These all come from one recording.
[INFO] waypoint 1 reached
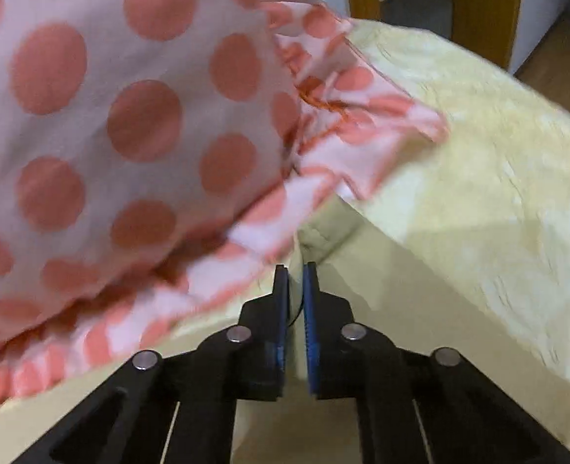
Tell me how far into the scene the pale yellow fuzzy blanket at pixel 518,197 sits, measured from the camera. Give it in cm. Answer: Roughly 10.1 centimetres.
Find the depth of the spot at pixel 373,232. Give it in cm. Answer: That's 11.2 centimetres.
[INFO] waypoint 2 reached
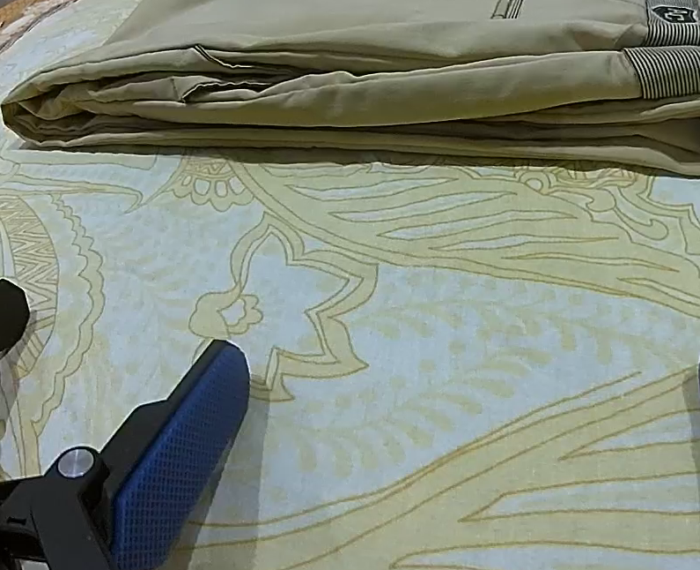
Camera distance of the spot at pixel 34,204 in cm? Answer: The spot at pixel 34,204 sits about 19.6 centimetres away.
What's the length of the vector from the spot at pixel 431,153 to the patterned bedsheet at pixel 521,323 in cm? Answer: I'd say 7.4 centimetres.
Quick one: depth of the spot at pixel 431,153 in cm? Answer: 17.3 centimetres or so.
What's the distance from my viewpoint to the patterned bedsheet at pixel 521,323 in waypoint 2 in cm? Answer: About 12.3 centimetres.
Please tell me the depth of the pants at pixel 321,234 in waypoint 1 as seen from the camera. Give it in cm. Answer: 11.6 centimetres, roughly.
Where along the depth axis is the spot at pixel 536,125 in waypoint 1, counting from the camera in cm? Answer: 11.4 centimetres, roughly.
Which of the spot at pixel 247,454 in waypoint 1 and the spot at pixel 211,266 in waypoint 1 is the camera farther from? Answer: The spot at pixel 211,266 in waypoint 1 is farther.
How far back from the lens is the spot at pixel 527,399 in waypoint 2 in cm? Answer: It's about 10.9 centimetres away.
